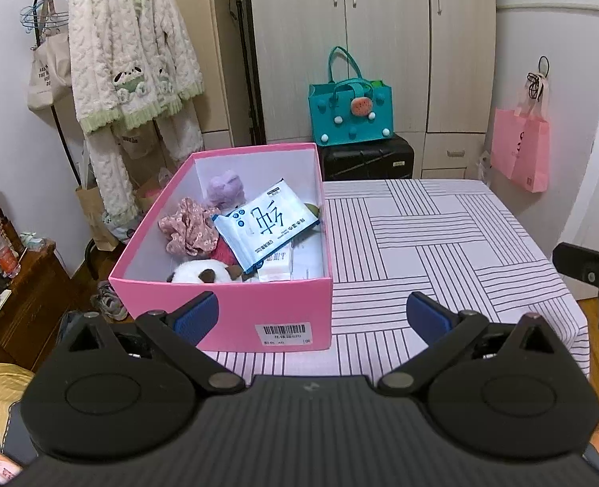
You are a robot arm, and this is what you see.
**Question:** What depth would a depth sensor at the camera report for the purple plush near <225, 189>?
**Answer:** 38.4cm.

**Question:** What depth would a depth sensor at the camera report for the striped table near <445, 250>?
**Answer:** 38.0cm.

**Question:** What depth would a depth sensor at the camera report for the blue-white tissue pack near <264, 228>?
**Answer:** 36.9cm.

